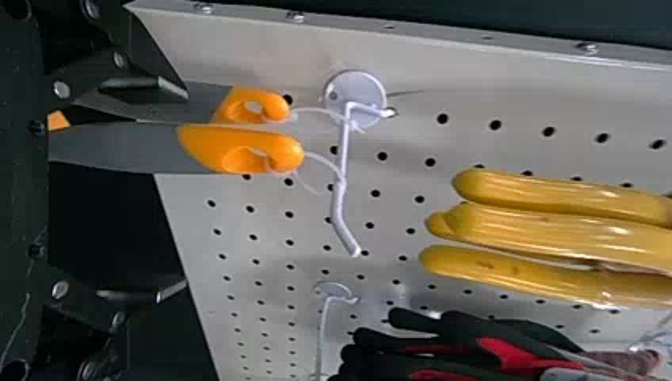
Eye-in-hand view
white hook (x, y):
[349, 96]
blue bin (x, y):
Not in the image
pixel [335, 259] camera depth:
272 mm
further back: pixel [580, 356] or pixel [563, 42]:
Pixel [580, 356]
